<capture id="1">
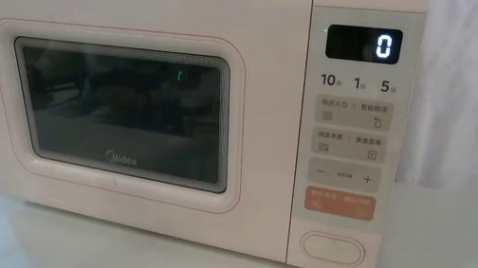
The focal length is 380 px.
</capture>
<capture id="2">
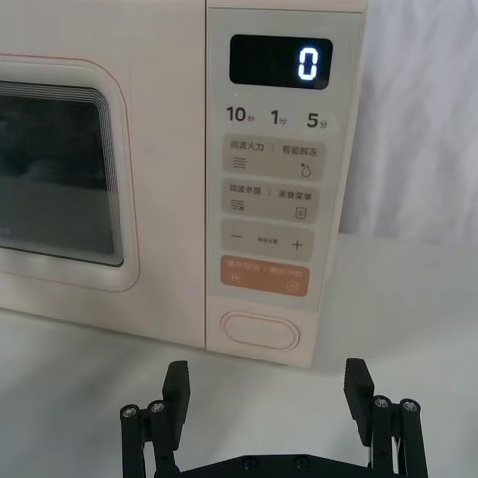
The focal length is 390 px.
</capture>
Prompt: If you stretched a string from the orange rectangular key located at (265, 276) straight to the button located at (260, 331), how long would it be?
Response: 1.8 inches.

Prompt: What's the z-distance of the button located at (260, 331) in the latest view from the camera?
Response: 11.1 inches.

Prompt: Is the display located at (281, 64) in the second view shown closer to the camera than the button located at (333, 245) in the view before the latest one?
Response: Yes.

